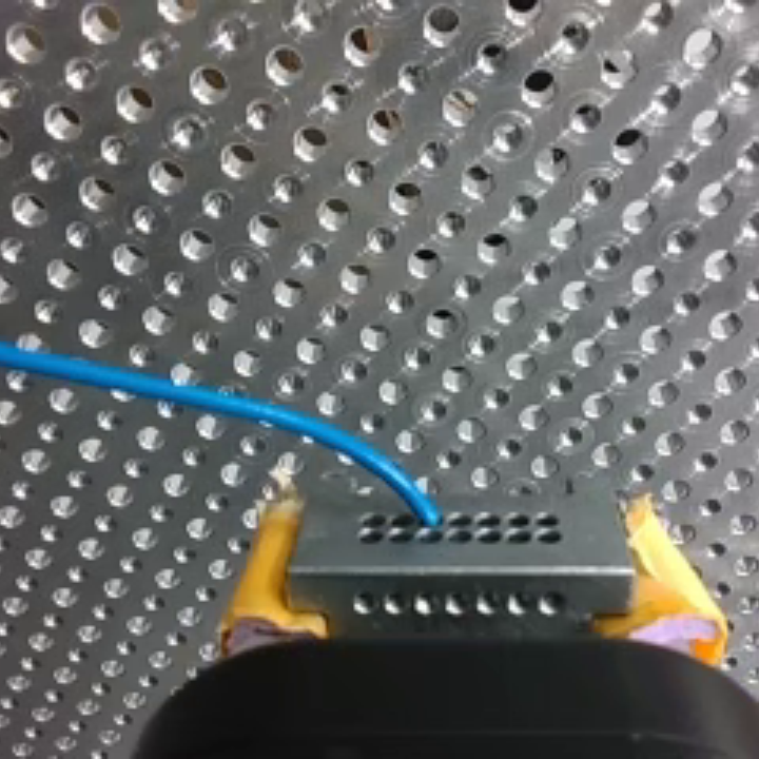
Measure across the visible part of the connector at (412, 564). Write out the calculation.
True span ≈ 4.0 cm
Edge pixels: (292, 564), (630, 564)
Span in the image = 630 − 292 = 338 px
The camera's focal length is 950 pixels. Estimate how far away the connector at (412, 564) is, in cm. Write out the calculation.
Distance = focal length × true span ÷ span in the image = 950 × 4.0 ÷ 338 = 11.2 cm
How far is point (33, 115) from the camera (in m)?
0.245
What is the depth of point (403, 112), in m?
0.243
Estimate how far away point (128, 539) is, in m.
0.331
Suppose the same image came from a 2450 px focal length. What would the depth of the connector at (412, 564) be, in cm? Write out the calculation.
Distance = focal length × true span ÷ span in the image = 2450 × 4.0 ÷ 338 = 29.0 cm
